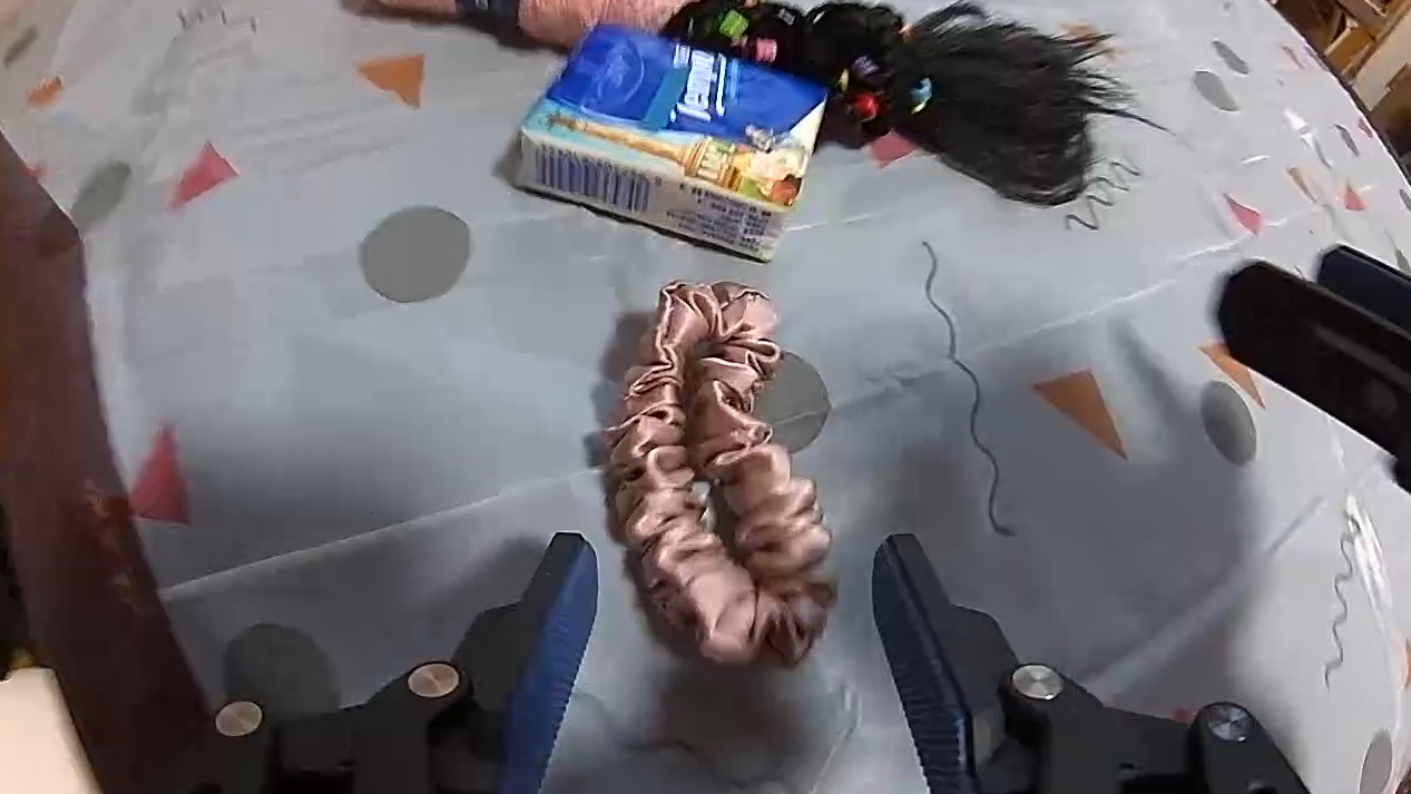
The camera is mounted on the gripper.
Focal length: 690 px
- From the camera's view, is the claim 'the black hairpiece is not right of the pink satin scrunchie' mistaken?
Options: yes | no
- yes
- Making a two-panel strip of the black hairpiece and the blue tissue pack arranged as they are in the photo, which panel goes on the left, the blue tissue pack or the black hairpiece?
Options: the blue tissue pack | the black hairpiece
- the blue tissue pack
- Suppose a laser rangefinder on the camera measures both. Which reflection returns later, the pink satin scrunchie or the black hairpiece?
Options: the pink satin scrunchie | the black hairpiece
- the black hairpiece
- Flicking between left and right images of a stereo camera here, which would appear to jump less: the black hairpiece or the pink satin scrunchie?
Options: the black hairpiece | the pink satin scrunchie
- the black hairpiece
